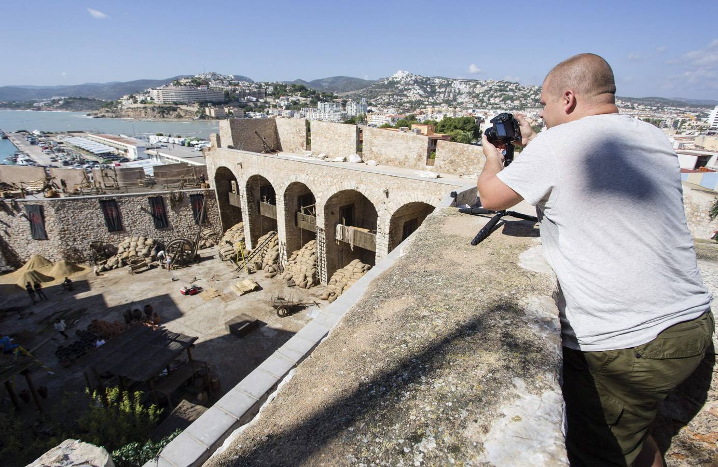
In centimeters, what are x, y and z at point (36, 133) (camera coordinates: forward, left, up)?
(7525, 7110, 2214)

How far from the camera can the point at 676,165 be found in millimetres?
1669

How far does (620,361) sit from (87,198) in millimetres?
20747

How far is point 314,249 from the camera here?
50.0 ft

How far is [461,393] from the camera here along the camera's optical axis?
1.66m

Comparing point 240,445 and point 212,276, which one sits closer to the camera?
point 240,445

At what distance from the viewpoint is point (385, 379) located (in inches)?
72.2

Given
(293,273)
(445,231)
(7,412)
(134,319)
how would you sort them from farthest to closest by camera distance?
(293,273) > (134,319) > (7,412) > (445,231)

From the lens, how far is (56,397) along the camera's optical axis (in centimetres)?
903

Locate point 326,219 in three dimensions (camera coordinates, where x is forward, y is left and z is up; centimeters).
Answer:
(1338, 129, 56)

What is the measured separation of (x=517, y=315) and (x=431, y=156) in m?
12.7

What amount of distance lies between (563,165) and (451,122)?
43639 mm

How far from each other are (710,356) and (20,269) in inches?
896

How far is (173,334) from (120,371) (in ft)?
6.50

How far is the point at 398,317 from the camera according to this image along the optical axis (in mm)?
2414

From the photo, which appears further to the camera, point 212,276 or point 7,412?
point 212,276

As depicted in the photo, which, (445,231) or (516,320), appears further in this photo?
(445,231)

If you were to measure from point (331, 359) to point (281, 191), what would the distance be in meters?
13.0

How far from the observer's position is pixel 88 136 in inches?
2532

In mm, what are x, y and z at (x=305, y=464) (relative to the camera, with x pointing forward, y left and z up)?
(1426, 224, -966)

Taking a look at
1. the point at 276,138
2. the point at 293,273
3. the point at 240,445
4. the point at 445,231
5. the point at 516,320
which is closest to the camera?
the point at 240,445

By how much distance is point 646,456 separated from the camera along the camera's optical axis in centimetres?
202

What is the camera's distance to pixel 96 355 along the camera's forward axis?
805 centimetres
